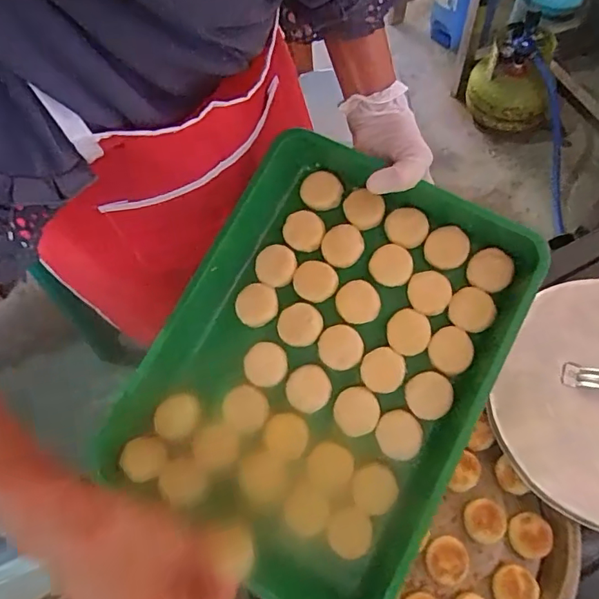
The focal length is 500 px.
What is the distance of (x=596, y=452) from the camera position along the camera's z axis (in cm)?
49.2

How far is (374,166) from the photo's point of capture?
468 mm

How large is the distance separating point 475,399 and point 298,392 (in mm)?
152

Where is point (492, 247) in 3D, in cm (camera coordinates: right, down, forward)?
(17.3, -4.7, 43.2)

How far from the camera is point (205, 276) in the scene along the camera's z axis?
0.466 metres

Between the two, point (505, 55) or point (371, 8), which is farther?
point (505, 55)

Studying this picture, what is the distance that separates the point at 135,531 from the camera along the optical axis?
320mm

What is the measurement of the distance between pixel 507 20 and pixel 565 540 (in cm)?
173.0

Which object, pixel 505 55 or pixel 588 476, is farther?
pixel 505 55

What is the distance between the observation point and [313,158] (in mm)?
475

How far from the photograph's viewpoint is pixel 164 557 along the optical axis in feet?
1.063

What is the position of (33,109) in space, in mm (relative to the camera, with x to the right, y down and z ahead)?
(-126, -91, 239)

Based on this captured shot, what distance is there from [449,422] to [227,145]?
32.3 cm

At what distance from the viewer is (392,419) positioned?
44.4 centimetres

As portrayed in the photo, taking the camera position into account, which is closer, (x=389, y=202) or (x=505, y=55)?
(x=389, y=202)

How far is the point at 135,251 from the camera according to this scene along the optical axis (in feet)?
1.795

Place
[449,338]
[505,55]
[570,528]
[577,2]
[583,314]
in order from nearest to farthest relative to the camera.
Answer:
1. [449,338]
2. [570,528]
3. [583,314]
4. [505,55]
5. [577,2]

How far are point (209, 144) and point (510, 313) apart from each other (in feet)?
1.025

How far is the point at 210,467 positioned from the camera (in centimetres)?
45.8

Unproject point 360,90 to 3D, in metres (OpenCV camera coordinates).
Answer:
(0.058, -0.199, 0.452)

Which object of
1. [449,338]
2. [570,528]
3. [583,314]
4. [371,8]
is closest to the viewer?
[371,8]

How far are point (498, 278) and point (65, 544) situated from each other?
363mm

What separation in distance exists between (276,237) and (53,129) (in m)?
0.258
